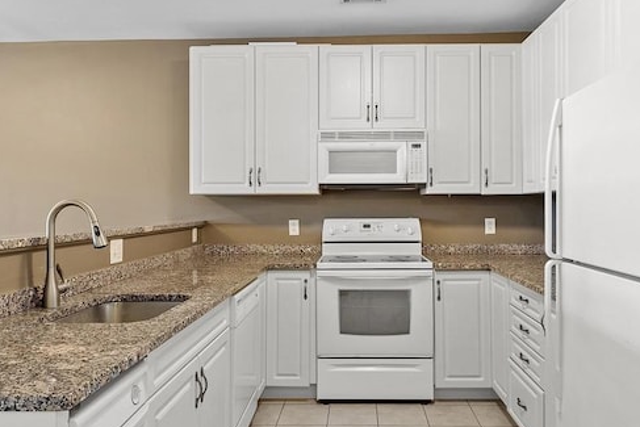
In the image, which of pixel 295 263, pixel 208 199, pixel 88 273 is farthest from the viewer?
pixel 208 199

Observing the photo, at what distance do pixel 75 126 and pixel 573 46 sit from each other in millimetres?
3590

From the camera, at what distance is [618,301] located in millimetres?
1197

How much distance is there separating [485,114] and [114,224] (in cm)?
293

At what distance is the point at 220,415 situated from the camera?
2.09 metres

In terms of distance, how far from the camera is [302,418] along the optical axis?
2884 mm

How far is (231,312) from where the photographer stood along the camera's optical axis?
232 centimetres

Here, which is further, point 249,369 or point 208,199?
point 208,199

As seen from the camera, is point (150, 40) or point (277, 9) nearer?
point (277, 9)

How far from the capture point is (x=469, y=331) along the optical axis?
3032mm

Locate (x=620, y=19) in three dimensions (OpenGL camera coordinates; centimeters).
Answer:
(128, 83, -193)

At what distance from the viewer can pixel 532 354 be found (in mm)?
2342

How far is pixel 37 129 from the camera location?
3.93m

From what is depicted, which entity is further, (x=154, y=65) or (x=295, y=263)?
(x=154, y=65)

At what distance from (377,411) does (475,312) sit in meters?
0.88

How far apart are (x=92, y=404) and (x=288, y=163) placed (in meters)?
2.47

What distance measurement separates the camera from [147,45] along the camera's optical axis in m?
3.84

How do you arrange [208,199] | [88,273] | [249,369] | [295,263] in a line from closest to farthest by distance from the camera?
[88,273] < [249,369] < [295,263] < [208,199]

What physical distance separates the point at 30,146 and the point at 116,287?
2378 mm

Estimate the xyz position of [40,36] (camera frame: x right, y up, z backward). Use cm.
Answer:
(-215, 137, -382)

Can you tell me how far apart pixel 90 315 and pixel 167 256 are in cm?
111

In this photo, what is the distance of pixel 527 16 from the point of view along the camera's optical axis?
324 cm

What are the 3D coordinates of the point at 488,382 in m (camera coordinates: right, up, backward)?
(1.09, -1.10, -3.01)
